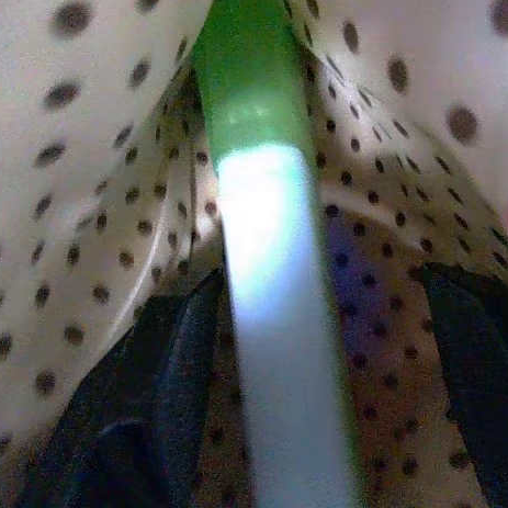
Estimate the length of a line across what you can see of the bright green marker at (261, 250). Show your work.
Actual size ≈ 2.0 cm
Edge pixels: (225, 255), (322, 242)
Size in pixels = √((322 − 225)² + (255 − 242)²) = 98 px
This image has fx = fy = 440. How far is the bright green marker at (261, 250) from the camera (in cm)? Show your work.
Distance from the camera = focal length × actual size ÷ size in pixels = 440 × 2.0 ÷ 98 = 9.0 cm
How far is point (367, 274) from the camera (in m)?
0.110
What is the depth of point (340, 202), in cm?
10.7
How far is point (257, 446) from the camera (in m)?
0.083
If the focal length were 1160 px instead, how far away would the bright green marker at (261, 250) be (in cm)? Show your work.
Distance from the camera = focal length × actual size ÷ size in pixels = 1160 × 2.0 ÷ 98 = 23.7 cm
